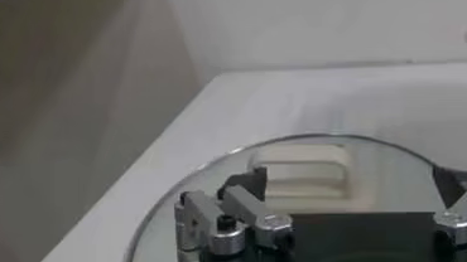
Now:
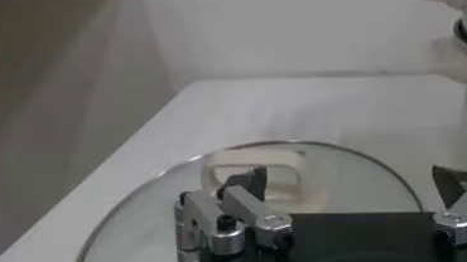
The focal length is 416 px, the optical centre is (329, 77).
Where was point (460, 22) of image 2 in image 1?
out of view
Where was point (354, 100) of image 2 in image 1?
[383, 90]
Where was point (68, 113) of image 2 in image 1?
[96, 107]
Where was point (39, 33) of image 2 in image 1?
[65, 27]
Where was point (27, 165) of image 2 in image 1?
[56, 158]
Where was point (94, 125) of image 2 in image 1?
[121, 118]
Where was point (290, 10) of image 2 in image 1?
[316, 0]
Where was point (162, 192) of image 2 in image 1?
[200, 186]
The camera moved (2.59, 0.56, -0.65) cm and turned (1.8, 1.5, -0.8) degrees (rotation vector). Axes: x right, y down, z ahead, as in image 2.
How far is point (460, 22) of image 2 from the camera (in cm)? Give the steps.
In image 1: out of view, so can't triangulate
Estimated depth ≈ 38.3 cm
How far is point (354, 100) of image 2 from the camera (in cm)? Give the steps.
In image 1: (383, 90)
Lens distortion: small
Without the rotation = (383, 90) rotated by (-1.8, -1.5, 0.8) degrees = (372, 104)
Parallax in x = 372 - 354 = 18 px
Pixels from centre = 372 - 329 = 43 px
Depth = (focal length * move right - pixels from centre * move ahead) / parallax = (416 * 2.59 - 43 * (-0.65)) / 18 = (1077.44 - (-27.95)) / 18 = 1105.39 / 18 = 61.4 cm
